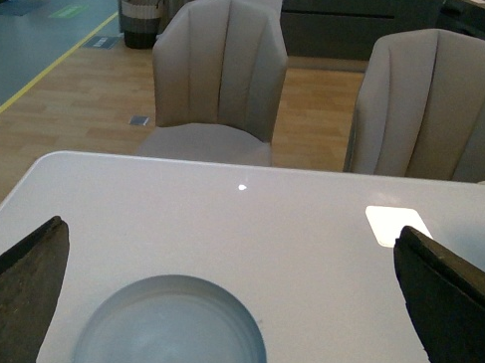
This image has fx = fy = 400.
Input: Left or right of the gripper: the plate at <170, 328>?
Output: left
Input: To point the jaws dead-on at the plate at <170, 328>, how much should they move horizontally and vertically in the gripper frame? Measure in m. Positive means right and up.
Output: (-0.035, -0.338)
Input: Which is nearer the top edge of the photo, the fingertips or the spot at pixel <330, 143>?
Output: the spot at pixel <330, 143>
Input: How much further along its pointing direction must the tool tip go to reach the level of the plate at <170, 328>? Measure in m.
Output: 0.216
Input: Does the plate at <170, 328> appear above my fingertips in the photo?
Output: no
